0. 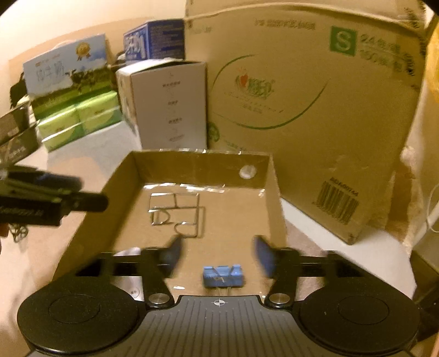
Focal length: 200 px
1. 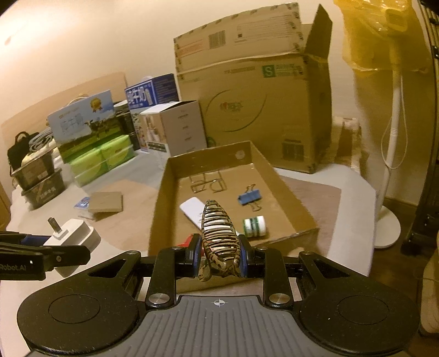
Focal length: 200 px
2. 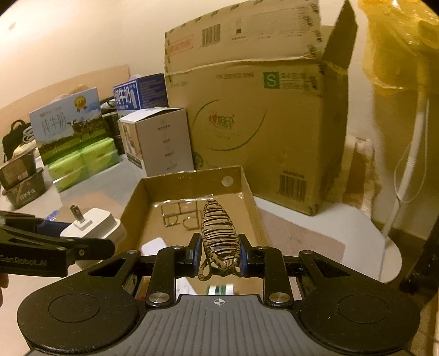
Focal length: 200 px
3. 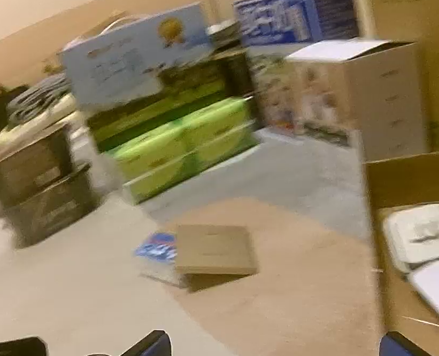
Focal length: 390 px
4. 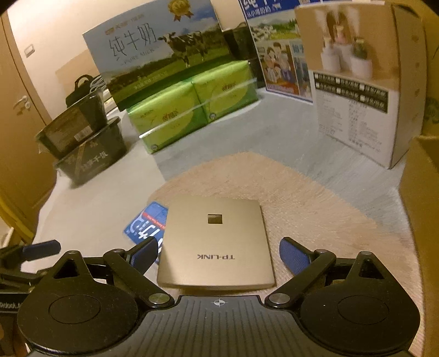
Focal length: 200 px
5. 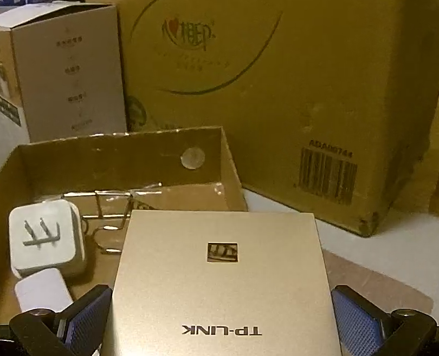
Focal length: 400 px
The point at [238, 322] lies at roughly 125mm from the camera.
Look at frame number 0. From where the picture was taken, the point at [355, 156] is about 184mm away.
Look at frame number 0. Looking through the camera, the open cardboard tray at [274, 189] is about 243mm away.
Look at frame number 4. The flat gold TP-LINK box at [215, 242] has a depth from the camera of 160mm.
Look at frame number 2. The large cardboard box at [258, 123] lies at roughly 344mm from the camera.
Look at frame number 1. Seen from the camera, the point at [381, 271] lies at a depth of 618mm.
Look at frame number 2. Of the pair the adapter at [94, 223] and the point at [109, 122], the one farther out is the point at [109, 122].
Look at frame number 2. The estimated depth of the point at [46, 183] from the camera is 604mm.
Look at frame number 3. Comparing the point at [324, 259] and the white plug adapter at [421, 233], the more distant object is the point at [324, 259].
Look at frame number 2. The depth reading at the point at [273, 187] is 388mm.
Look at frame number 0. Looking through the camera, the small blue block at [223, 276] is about 195mm away.
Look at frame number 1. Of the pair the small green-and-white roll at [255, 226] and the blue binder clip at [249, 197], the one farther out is the blue binder clip.
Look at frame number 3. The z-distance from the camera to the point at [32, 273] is 584mm.
